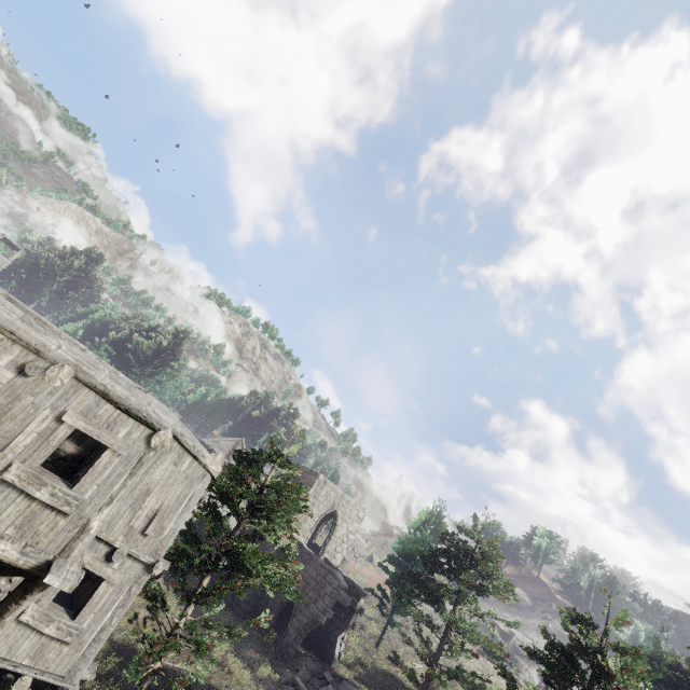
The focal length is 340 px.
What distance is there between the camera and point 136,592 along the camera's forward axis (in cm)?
883

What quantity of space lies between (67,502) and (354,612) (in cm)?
2122

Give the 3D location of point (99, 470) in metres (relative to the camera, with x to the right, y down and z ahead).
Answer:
(-4.81, 2.46, 6.77)

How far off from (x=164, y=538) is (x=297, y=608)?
15487 mm

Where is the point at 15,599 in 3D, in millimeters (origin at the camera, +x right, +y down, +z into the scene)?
(-6079, 4706, 6367)

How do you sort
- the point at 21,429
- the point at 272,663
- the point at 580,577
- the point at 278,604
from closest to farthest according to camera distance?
the point at 21,429 → the point at 272,663 → the point at 278,604 → the point at 580,577

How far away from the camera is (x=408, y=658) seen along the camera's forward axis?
24766mm

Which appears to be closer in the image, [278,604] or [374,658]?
[278,604]

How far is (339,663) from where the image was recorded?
826 inches

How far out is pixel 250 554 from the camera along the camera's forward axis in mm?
10758

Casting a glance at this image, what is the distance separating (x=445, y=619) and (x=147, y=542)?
16.5 metres

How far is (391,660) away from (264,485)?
14.0 m

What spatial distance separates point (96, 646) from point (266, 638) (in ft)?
53.0

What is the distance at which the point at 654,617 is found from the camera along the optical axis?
7719 cm

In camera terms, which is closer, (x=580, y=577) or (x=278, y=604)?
(x=278, y=604)

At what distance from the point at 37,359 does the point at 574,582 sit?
3654 inches

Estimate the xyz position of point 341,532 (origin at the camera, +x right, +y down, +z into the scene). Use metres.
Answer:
(-0.29, 14.58, 26.89)

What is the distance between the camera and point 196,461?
999 cm

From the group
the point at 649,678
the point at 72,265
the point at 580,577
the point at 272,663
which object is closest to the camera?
the point at 649,678

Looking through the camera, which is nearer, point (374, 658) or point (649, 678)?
point (649, 678)

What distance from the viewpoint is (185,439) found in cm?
984

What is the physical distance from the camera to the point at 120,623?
15609 millimetres

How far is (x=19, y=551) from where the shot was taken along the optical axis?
594cm
